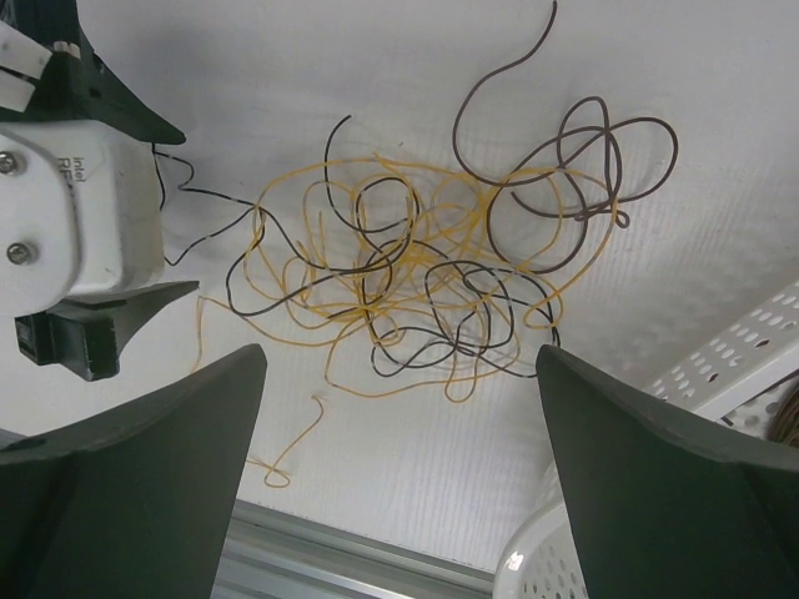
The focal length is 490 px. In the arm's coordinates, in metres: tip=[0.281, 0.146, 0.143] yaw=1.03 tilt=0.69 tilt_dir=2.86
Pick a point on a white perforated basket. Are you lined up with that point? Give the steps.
White perforated basket: at (753, 356)
Going straight down, the gripper lands at: (450, 274)
Gap right in the picture: about 0.132 m
Gap up in the picture: about -0.018 m
Picture right, in the arm's axes = (cos(yaw), sin(yaw)) = (cos(1.03), sin(1.03)) = (0.515, 0.857)
Picture up, in the arm's axes = (-sin(yaw), cos(yaw)) = (-0.857, 0.515)
Move = gap right * picture right + gap up * picture up = 0.132 * (0.515, 0.857) + (-0.018) * (-0.857, 0.515) = (0.083, 0.104) m
New position = tip + move = (0.281, 0.146) + (0.083, 0.104) = (0.364, 0.250) m
Distance to move = sqrt(0.083^2 + 0.104^2) = 0.133 m
Lined up (within 0.02 m)? 0.133 >= 0.02, so no
